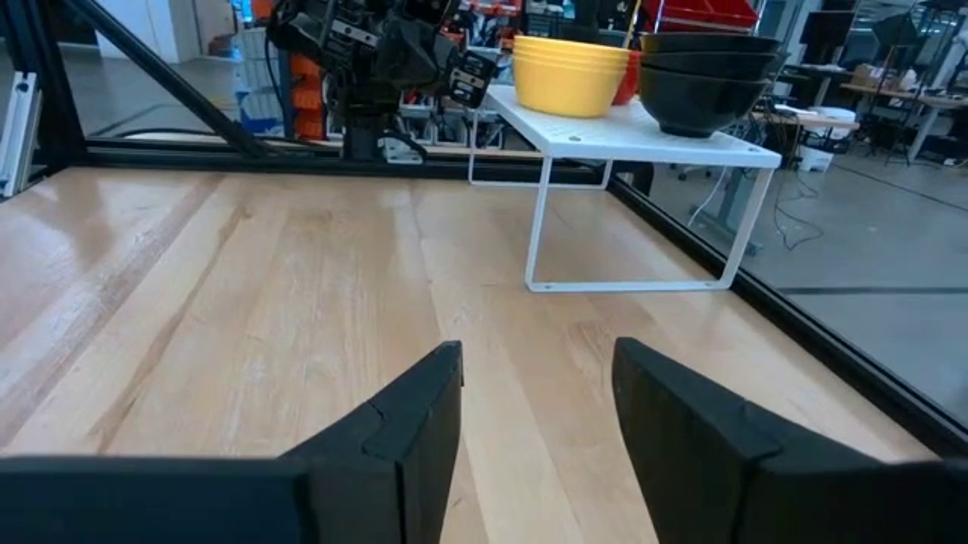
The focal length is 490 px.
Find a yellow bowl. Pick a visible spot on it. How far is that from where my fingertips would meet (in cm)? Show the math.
Where the fingertips would meet: pixel (534, 356), depth ~ 10.9 cm
Yellow bowl: pixel (560, 89), depth ~ 47.0 cm
Forward = object depth - fingertip depth = 47.0 - 10.9 = 36.1 cm
Right of the fingertips ~ 6.0 cm
Down from the fingertips ~ -19.4 cm
Straight-line distance = sqrt(forward**2 + right**2 + down**2) = sqrt(36.1**2 + 6.0**2 + (-19.4)**2) = 41.4 cm
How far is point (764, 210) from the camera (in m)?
3.25
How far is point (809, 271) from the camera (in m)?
2.52
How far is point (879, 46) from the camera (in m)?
3.92
